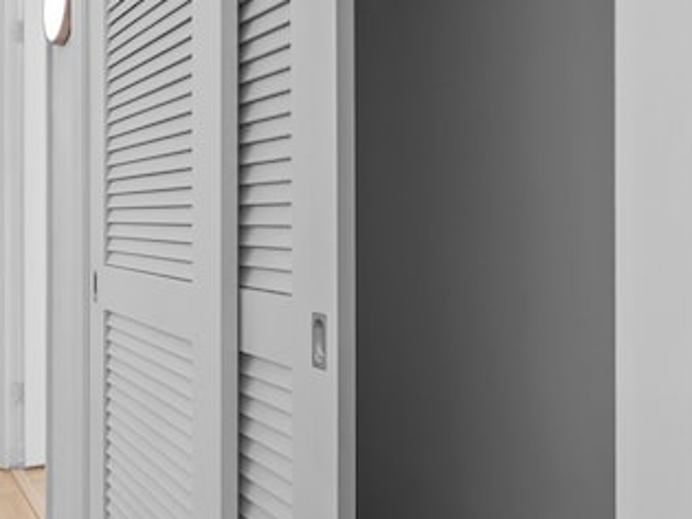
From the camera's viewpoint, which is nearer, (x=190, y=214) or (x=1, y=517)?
(x=190, y=214)

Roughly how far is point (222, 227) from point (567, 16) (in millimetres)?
910

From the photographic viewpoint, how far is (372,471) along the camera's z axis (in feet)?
7.57

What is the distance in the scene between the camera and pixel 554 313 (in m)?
1.75

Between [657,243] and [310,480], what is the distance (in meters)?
0.62

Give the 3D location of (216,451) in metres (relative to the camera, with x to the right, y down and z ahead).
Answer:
(-0.22, 0.32, 1.28)

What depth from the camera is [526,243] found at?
1802mm

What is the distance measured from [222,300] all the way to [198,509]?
0.39 meters

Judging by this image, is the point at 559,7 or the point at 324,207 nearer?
the point at 324,207

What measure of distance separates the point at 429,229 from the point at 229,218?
0.91 meters

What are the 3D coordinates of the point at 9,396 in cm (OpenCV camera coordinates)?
(-136, 56, 295)

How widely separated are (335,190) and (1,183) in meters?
2.46

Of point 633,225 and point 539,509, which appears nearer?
point 633,225

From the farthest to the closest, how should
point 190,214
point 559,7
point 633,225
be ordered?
1. point 559,7
2. point 190,214
3. point 633,225

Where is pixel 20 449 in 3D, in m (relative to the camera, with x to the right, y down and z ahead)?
(-1.33, 0.79, 3.01)

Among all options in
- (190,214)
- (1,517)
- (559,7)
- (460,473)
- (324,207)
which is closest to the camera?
(324,207)

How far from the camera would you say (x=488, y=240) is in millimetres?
1894

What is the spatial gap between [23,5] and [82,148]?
138 cm

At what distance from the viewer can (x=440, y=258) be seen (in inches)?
80.0

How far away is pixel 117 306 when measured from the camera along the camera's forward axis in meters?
1.72

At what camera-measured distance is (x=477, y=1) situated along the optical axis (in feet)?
6.18

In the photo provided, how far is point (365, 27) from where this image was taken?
7.23ft

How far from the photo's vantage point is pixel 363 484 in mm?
2334
